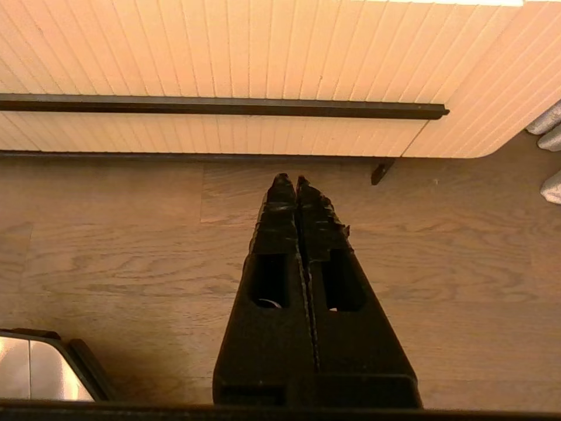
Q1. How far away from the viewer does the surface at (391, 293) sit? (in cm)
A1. I'd estimate 66.6 centimeters.

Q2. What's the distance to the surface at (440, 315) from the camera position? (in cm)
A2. Close to 65.9 centimeters.

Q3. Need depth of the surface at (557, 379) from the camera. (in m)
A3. It's roughly 0.636 meters from the lens.

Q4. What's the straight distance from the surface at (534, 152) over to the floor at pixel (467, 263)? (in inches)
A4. Around 11.3 inches, point to point.

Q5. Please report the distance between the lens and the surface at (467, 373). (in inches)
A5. About 24.7 inches.

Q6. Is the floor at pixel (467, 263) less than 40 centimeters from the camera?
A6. No.

